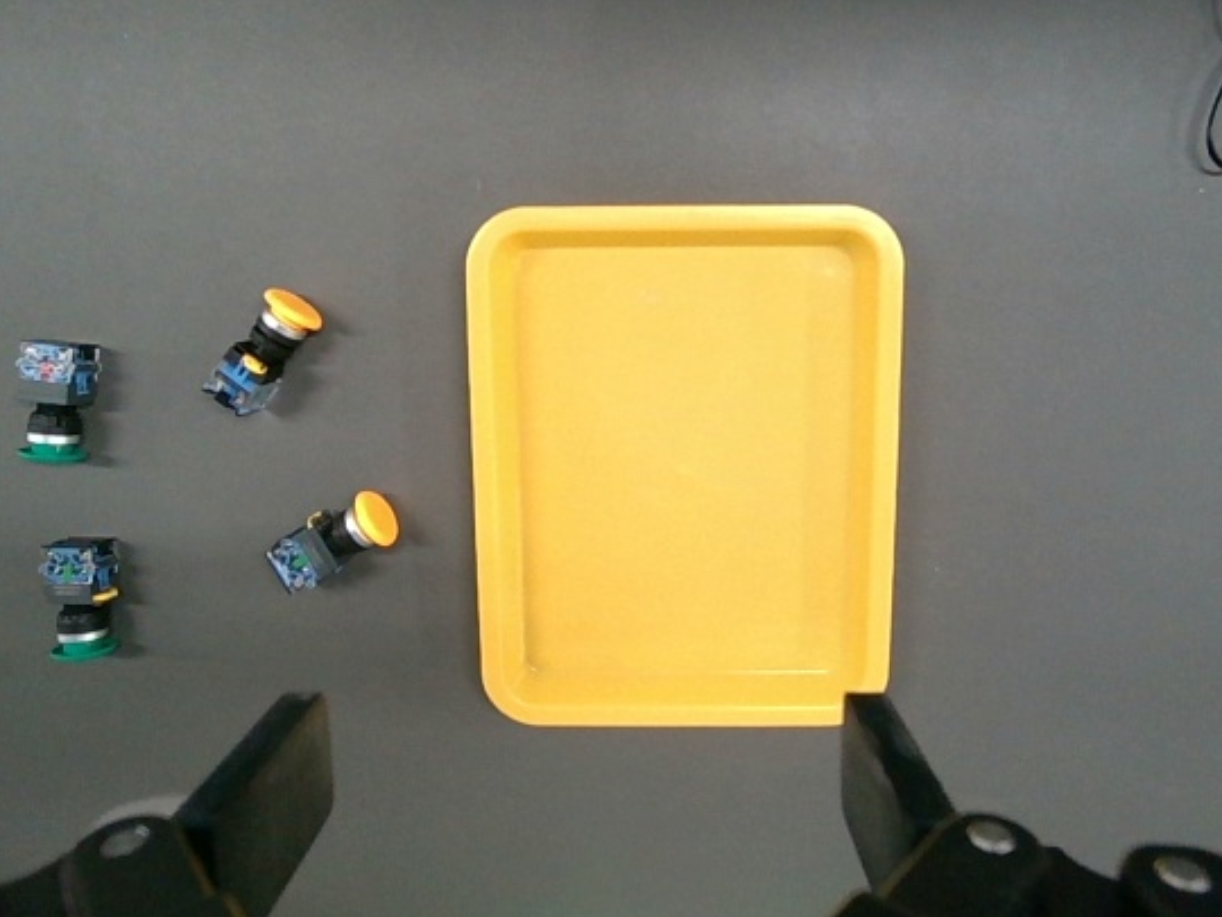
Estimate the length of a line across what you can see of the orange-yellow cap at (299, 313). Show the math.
Actual span ~ 3.8 cm
Edges: (265, 296), (322, 325)
Span in the image = sqrt((322 - 265)**2 + (325 - 296)**2) = 64 px
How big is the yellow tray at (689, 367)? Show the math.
Actual span ~ 33.3 cm
Edges: (684, 207), (684, 723)
Span in the image = 723 - 207 = 516 px
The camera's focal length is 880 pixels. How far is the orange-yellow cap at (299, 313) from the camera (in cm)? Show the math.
Depth = focal length * actual span / span in the image = 880 * 3.8 / 64 = 52.2 cm
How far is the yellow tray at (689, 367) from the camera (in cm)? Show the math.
Depth = focal length * actual span / span in the image = 880 * 33.3 / 516 = 56.8 cm
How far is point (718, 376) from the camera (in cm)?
56.8
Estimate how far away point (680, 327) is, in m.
0.564
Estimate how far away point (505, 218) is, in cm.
52.9
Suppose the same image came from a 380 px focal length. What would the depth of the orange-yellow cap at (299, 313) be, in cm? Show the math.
Depth = focal length * actual span / span in the image = 380 * 3.8 / 64 = 22.6 cm
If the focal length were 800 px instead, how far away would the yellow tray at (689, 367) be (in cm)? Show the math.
Depth = focal length * actual span / span in the image = 800 * 33.3 / 516 = 51.6 cm
